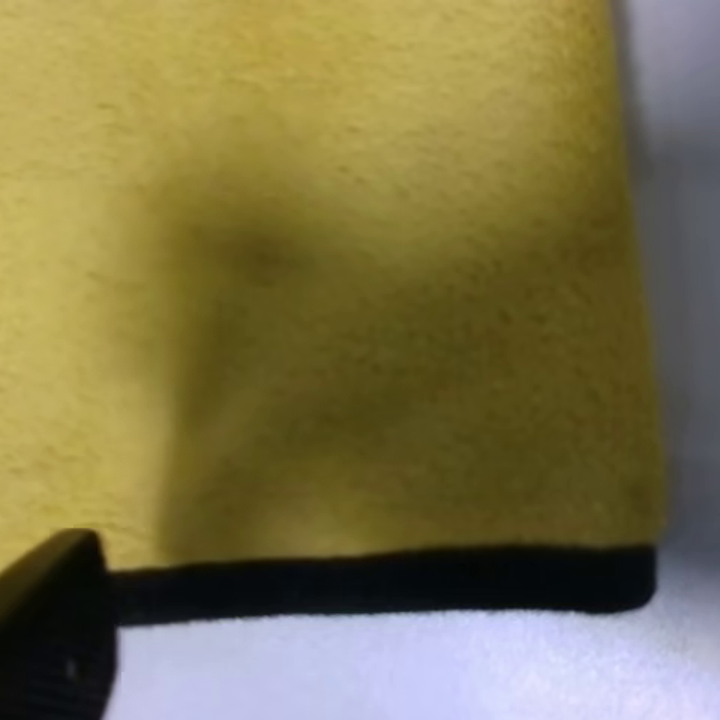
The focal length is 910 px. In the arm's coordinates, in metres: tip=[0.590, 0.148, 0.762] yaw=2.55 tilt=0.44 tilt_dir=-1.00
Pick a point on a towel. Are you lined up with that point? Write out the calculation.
Towel: pixel (284, 269)
Where the gripper would land: (459, 567)
Error right in the picture ≈ -0.026 m
Error up in the picture ≈ 0.041 m
Picture right, in the arm's axes = (cos(yaw), sin(yaw)) = (cos(2.55), sin(2.55)) = (-0.830, 0.558)
Picture up, in the arm's axes = (-sin(yaw), cos(yaw)) = (-0.558, -0.830)
Move = error right * picture right + error up * picture up = -0.026 * (-0.830, 0.558) + 0.041 * (-0.558, -0.830) = (-0.001, -0.049) m
Target = tip + move = (0.590, 0.148) + (-0.001, -0.049) = (0.589, 0.099) m
Distance to move = sqrt((-0.001)^2 + (-0.049)^2) = 0.049 m
Lined up (within 0.02 m)? 0.049 >= 0.02, so no
